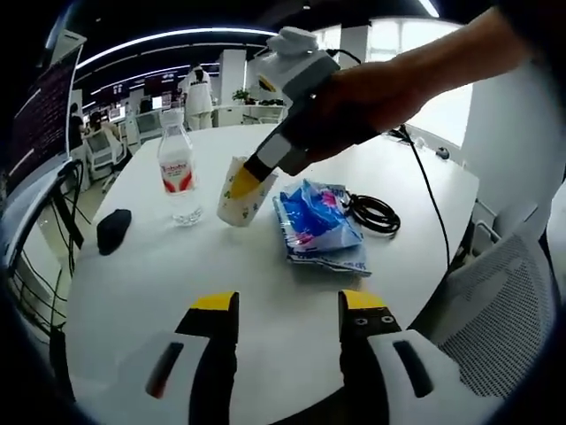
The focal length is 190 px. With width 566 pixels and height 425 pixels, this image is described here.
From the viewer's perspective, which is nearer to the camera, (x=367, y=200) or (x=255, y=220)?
(x=255, y=220)

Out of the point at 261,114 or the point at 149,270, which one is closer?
the point at 149,270

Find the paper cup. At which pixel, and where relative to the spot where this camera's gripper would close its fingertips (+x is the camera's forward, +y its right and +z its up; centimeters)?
(240, 211), offset (9.5, -5.7, 5.0)

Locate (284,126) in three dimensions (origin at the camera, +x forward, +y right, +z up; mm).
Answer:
(146, -4, 72)

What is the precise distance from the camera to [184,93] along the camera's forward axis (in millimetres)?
2045

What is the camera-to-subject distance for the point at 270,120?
3091 mm

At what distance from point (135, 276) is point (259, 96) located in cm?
602.0

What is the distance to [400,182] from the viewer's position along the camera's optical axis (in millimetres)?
500

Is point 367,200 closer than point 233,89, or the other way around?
point 367,200

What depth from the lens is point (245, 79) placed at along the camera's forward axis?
4953mm

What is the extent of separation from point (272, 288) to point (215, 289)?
66mm

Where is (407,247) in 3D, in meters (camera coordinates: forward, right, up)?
(0.266, 0.199, -0.061)

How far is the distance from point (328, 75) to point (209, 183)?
33.9 cm

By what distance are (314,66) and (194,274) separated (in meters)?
0.257

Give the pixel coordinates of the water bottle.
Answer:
(178, 168)

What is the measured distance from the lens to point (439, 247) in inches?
10.51

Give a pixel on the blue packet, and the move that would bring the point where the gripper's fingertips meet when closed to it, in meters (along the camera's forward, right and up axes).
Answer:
(317,227), offset (0.122, 0.041, 0.029)

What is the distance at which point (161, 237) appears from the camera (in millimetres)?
238

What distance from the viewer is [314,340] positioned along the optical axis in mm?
150

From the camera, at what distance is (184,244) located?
235 mm
